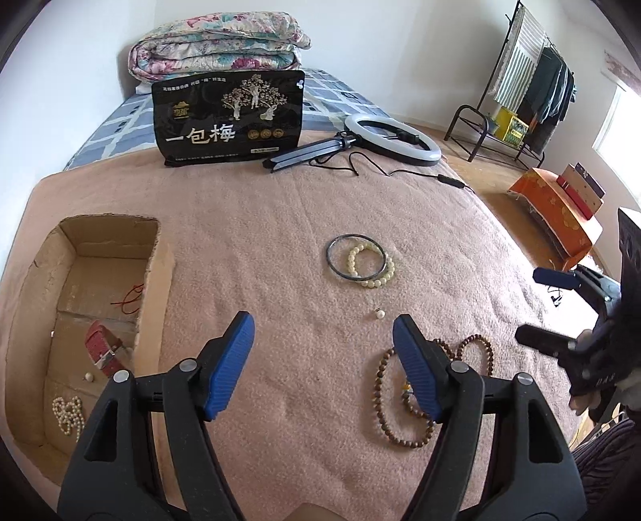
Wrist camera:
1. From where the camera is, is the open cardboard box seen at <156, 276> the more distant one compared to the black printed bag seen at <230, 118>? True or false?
False
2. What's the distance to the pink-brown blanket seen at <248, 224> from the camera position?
Maybe 11.5 inches.
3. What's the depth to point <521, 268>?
It's roughly 13.8 inches from the lens.
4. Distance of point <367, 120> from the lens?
Its depth is about 23.4 inches.
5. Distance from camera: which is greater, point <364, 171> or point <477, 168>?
Point <477, 168>, it's more distant.
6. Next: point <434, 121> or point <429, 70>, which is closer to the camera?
Point <429, 70> sits closer.
